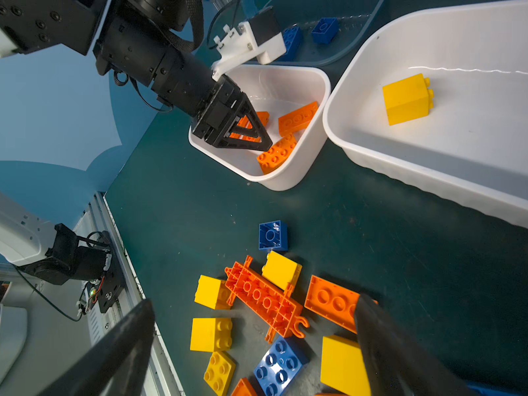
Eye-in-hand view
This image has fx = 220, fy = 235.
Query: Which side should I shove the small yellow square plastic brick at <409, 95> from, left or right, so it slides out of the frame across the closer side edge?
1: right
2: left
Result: 2
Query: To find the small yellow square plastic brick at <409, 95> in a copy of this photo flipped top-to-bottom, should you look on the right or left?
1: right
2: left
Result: 1
